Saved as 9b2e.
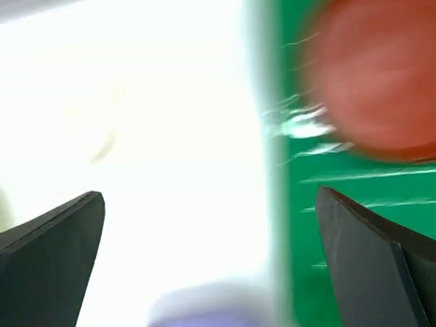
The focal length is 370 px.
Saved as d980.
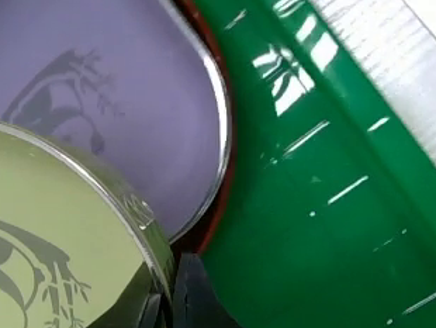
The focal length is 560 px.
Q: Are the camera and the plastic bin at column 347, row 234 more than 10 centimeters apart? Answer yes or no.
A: Yes
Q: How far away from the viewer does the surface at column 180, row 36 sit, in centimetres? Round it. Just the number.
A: 21
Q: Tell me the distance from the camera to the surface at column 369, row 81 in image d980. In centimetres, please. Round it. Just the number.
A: 17
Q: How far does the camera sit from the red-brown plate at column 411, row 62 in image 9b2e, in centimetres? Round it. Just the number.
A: 33
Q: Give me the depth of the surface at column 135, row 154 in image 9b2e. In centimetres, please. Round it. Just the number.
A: 41
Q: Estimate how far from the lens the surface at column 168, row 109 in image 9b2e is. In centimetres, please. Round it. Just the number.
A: 40
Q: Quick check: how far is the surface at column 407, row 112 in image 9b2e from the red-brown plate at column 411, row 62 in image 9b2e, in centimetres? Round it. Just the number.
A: 5
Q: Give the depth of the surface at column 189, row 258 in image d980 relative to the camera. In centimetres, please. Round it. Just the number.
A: 14
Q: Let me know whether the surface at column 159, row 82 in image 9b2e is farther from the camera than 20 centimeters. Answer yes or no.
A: Yes
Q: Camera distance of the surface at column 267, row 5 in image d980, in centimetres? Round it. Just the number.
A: 18
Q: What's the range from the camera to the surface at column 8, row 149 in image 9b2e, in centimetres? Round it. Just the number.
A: 47
